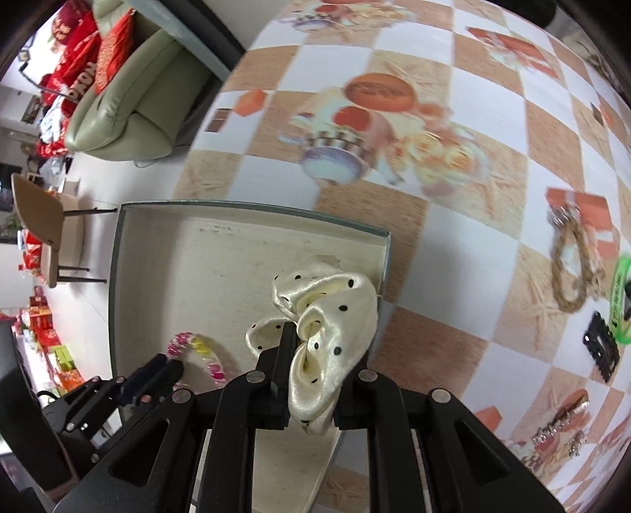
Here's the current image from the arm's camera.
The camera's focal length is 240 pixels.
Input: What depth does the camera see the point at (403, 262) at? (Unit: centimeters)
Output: 13.1 cm
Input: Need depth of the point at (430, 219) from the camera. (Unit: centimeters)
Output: 12.6 cm
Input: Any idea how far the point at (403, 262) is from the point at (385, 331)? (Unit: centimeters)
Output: 4.1 cm
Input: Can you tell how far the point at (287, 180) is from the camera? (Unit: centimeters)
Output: 15.3 cm
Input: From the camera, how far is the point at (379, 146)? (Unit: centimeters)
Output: 13.5 cm
